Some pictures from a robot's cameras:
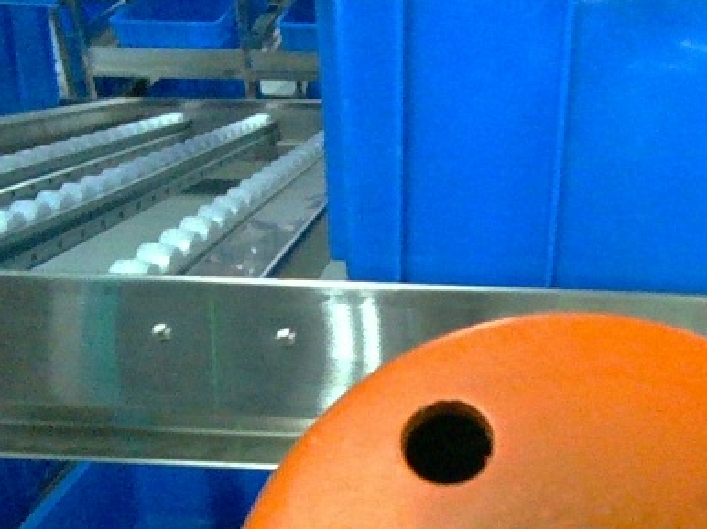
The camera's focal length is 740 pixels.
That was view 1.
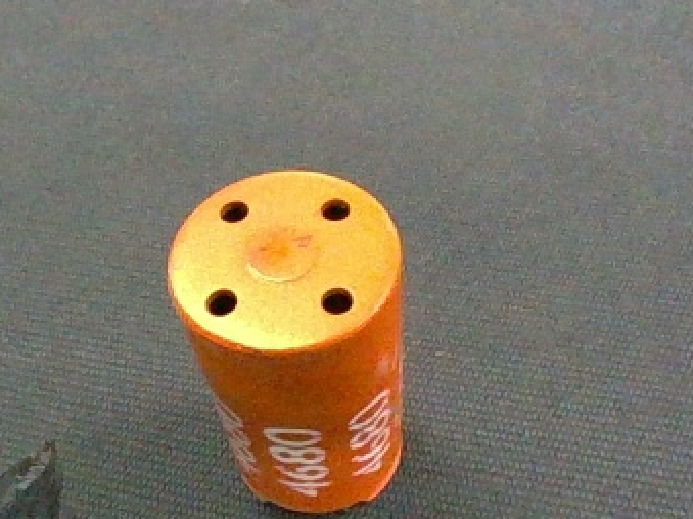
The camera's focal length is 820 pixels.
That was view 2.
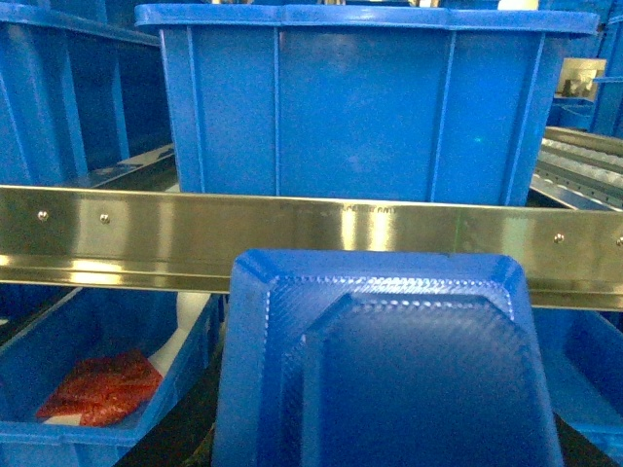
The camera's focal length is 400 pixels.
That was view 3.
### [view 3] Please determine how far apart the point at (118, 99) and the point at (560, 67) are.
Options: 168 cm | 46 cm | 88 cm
46 cm

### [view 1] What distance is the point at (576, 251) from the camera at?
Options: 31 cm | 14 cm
31 cm

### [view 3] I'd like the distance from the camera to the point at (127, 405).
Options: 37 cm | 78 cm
78 cm

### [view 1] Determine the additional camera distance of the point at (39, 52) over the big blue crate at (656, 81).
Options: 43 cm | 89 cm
89 cm

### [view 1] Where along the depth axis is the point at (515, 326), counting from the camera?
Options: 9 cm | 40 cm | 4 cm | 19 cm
9 cm

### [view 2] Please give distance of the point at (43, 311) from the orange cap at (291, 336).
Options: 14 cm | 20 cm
14 cm

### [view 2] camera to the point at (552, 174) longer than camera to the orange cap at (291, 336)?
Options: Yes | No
Yes

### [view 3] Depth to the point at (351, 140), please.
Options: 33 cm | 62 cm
33 cm

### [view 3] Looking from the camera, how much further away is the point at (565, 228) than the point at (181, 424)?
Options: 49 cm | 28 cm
28 cm

